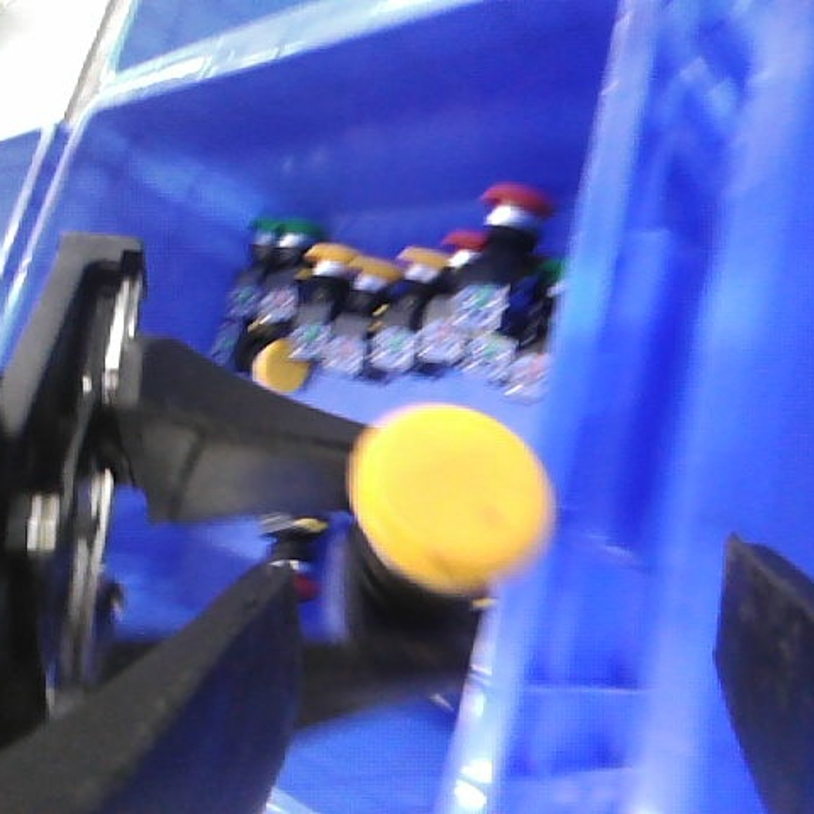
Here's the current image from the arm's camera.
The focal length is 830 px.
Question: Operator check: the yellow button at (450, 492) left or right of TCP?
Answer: left

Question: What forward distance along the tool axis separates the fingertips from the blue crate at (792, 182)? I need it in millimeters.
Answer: around 139 millimeters

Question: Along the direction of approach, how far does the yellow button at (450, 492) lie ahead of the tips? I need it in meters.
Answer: around 0.044 meters

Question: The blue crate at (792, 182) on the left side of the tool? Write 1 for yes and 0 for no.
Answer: 0

